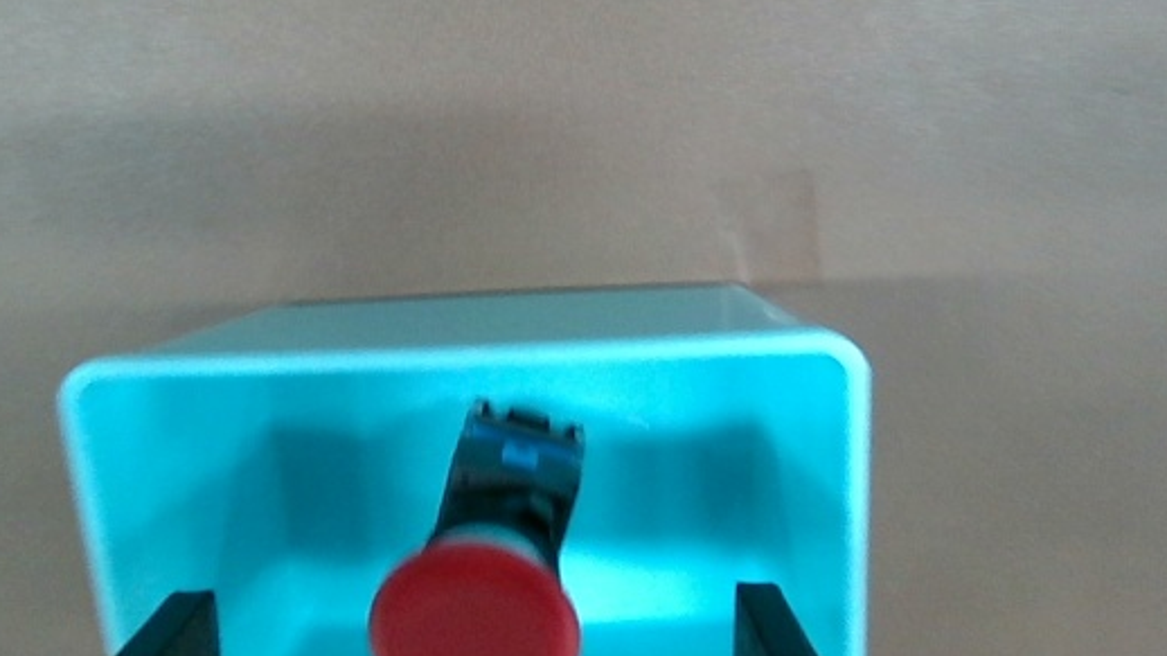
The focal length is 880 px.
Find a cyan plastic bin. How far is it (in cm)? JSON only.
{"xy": [262, 461], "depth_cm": 22.8}
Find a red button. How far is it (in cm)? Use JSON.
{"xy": [471, 618], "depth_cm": 15.5}
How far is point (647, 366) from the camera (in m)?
0.22
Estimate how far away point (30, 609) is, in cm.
25.2
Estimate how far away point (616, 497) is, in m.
0.23
